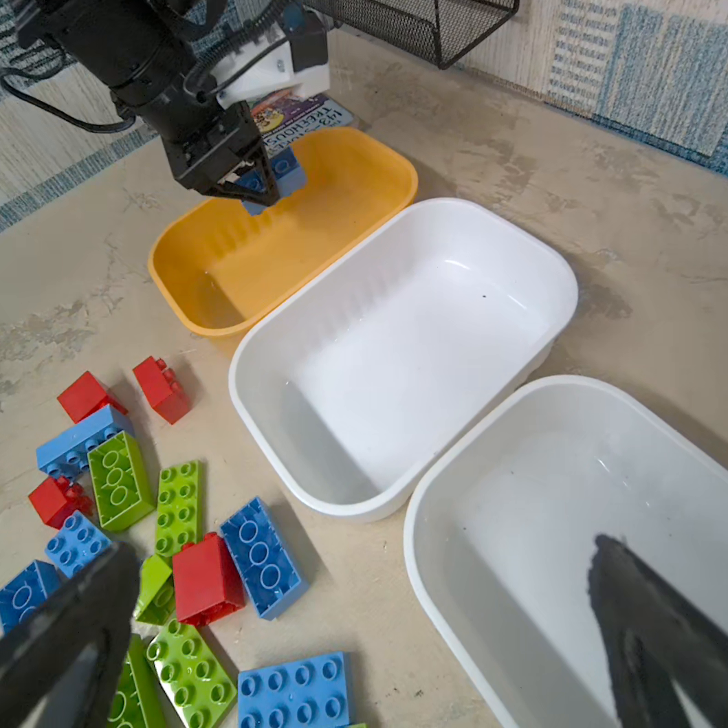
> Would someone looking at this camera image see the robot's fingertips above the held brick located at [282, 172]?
No.
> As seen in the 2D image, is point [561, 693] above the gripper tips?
No.
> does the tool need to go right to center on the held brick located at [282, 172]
No
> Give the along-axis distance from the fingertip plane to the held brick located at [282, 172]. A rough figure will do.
Still 36 centimetres.
